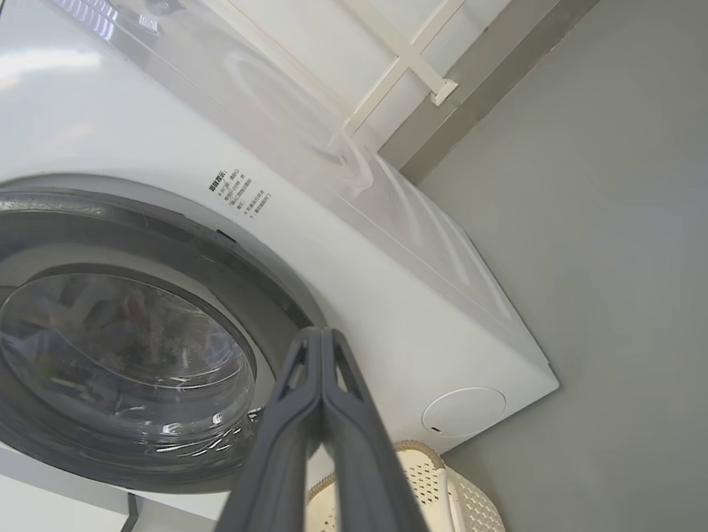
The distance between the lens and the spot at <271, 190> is 31.8 cm.
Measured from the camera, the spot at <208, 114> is 29.2 cm away.
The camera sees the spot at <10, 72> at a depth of 25.0 cm.
